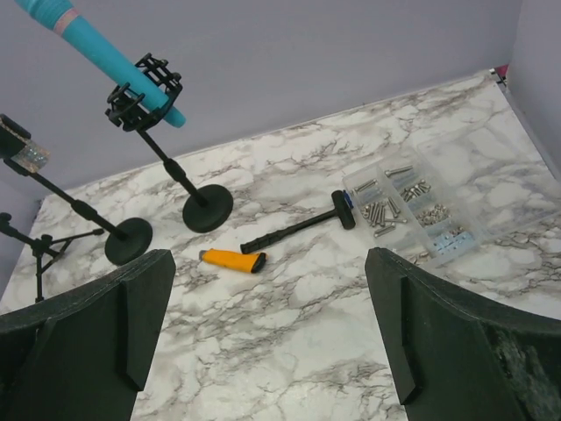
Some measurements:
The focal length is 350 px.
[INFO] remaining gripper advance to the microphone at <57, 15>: 33 centimetres
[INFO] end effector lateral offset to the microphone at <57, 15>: left by 24 centimetres
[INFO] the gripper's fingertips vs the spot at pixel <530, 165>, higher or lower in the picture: lower
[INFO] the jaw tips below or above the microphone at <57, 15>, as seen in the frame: below
